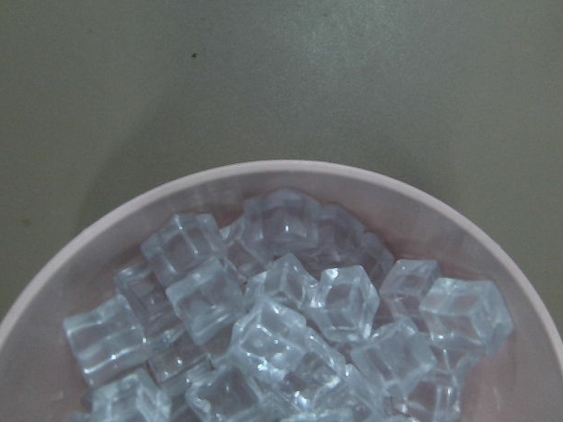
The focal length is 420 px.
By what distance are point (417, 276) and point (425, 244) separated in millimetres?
15

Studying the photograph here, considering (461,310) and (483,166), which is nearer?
(461,310)

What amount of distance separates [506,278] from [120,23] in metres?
0.217

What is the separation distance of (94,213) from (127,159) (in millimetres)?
33

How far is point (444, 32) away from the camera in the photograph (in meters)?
0.238

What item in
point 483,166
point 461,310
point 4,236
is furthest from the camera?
point 483,166

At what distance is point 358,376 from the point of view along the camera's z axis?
0.174m

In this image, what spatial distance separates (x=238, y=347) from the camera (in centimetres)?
16.8

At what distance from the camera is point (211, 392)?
6.60 inches

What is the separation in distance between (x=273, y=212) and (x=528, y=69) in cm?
18.4

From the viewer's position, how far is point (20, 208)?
21.8 cm

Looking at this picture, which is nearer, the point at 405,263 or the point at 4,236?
the point at 405,263

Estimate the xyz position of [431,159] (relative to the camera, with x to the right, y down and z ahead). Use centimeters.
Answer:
(8.4, -2.9, 23.8)

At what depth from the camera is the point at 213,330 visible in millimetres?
169

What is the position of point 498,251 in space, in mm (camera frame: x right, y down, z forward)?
(73, 13, 141)

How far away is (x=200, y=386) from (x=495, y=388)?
0.396 feet

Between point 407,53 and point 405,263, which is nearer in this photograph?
point 405,263

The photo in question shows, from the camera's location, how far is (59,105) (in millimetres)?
219

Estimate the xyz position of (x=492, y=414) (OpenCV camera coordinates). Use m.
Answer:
(0.088, 0.085, 0.176)

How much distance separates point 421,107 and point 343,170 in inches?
4.97

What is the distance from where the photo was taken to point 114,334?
0.163 meters

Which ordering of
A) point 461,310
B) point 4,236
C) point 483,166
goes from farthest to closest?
point 483,166 > point 4,236 > point 461,310

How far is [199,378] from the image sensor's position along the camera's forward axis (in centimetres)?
16.8
